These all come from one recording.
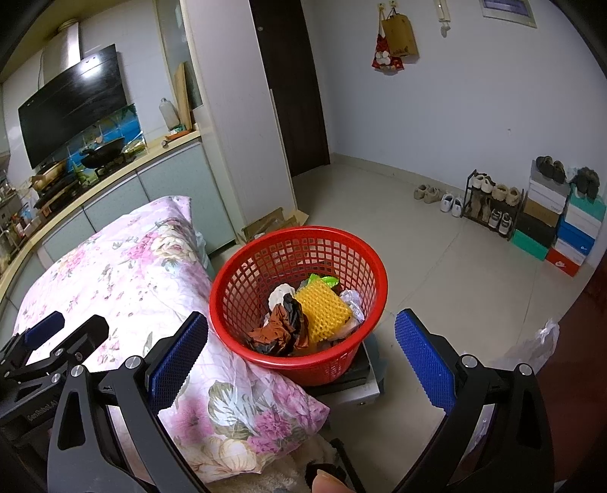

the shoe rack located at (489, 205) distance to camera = 43.2 inches
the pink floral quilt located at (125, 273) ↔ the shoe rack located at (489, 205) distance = 67.0 inches
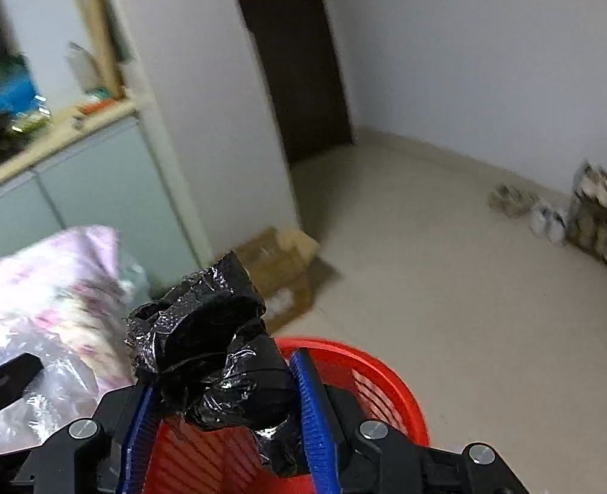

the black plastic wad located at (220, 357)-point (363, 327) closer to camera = the black plastic wad located at (220, 357)
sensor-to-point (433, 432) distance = 32.5 inches
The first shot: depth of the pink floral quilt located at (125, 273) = 11.5 inches
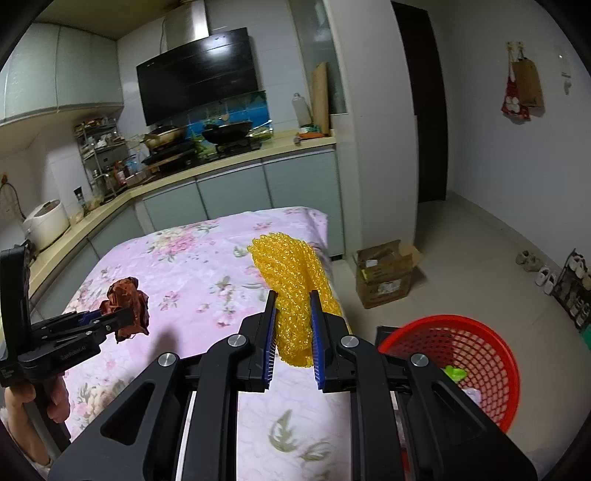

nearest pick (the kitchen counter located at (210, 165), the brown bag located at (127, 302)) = the brown bag
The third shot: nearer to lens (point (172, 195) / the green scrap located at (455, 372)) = the green scrap located at (455, 372)
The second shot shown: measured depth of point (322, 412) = 3.4 inches
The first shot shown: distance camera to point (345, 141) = 84.4 inches
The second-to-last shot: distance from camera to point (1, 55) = 38.2 inches
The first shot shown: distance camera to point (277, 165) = 43.8 inches
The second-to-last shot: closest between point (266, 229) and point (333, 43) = point (266, 229)
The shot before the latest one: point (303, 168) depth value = 86.2 inches
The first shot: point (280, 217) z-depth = 49.7 inches
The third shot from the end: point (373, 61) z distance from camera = 50.8 inches
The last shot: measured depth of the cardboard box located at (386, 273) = 39.0 inches
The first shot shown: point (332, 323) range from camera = 10.7 inches
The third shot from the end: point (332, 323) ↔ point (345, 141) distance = 88.6 inches
